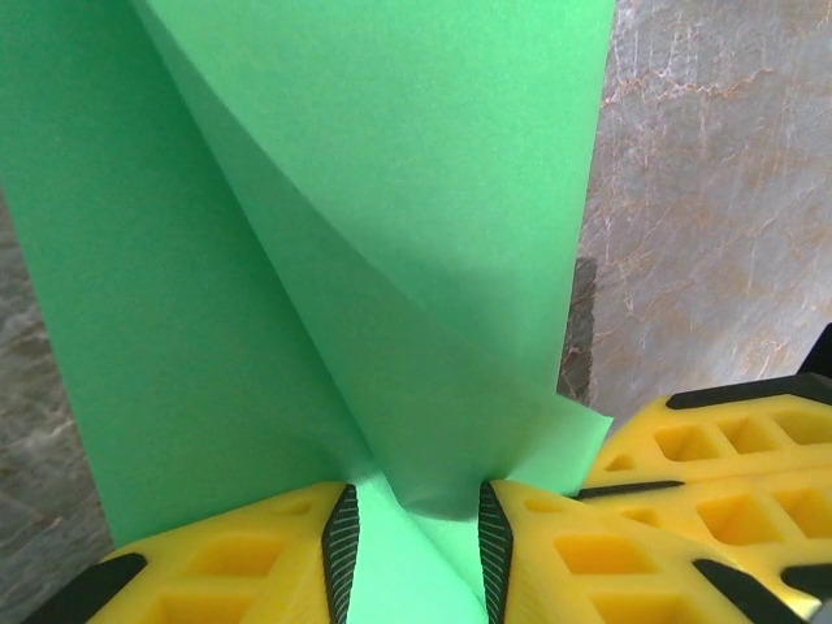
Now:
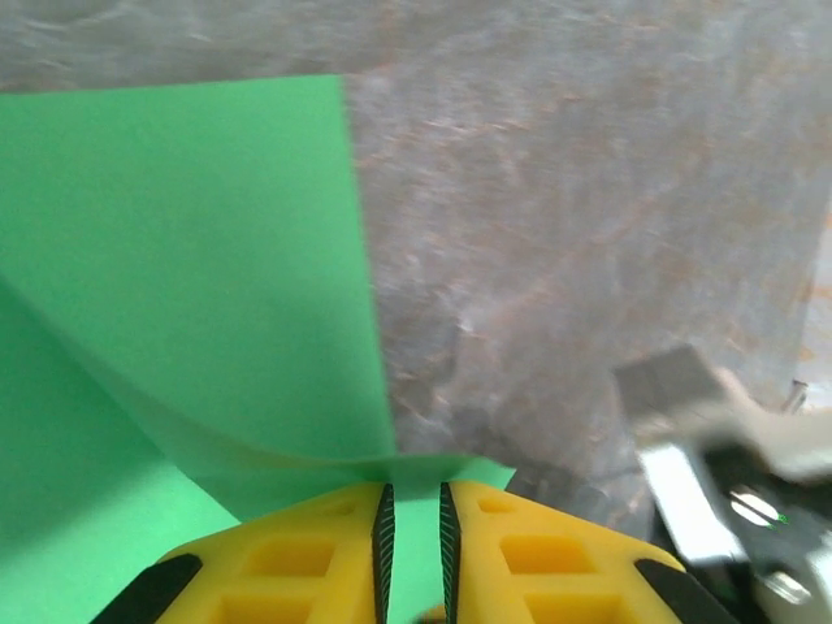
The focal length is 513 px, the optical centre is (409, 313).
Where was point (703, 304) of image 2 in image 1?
[805, 318]
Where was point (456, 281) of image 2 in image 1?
[635, 254]
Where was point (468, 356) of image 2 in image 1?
[624, 338]
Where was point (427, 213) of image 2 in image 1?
[630, 174]
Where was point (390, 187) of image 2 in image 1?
[609, 138]
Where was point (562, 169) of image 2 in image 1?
[741, 149]
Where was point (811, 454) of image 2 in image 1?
out of view
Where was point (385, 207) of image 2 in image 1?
[600, 159]
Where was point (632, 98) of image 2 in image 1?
[813, 81]
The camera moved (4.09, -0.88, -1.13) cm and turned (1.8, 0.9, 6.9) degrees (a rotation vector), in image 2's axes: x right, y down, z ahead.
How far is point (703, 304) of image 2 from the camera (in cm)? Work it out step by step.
Same point in image 1: (805, 318)
Lens distortion: small
Corrected for the turn = (805, 318) rotated by (-1.8, -0.9, -6.9) degrees = (791, 287)
Parallax in x = 791 − 703 = 88 px
Pixels from centre = 791 − 409 = 382 px
Depth = (focal length × move right − pixels from centre × move ahead) ÷ parallax = (513 × 4.09 − 382 × (-1.13)) ÷ 88 = (2098.17 − (-431.66)) ÷ 88 = 2529.83 ÷ 88 = 28.7 cm
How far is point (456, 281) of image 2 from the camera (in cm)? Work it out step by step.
Same point in image 1: (635, 254)
Lens distortion: small
Corrected for the turn = (635, 254) rotated by (-1.8, -0.9, -6.9) degrees = (617, 245)
Parallax in x = 617 − 456 = 161 px
Pixels from centre = 617 − 409 = 208 px
Depth = (focal length × move right − pixels from centre × move ahead) ÷ parallax = (513 × 4.09 − 208 × (-1.13)) ÷ 161 = (2098.17 − (-235.04)) ÷ 161 = 2333.21 ÷ 161 = 14.5 cm
